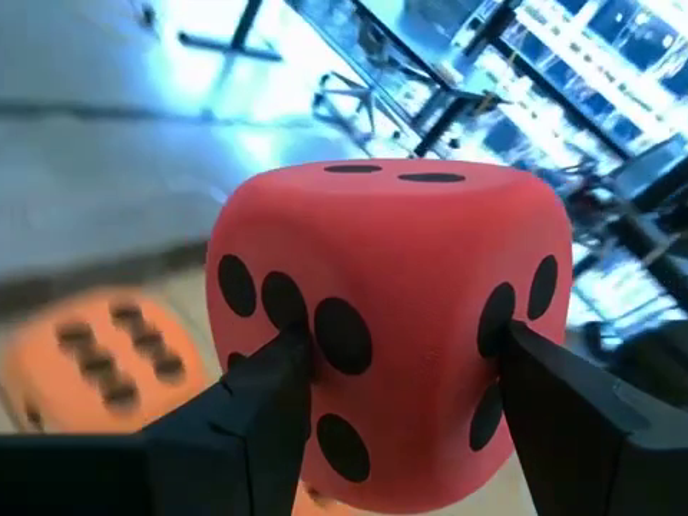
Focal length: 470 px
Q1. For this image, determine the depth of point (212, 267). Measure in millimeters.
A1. Roughly 123mm from the viewpoint.

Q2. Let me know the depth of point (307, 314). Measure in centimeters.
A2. That's 9.9cm.

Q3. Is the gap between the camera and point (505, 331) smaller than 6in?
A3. yes

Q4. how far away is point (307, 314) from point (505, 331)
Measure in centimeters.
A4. They're about 4.2cm apart.

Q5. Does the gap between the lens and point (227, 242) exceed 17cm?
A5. no

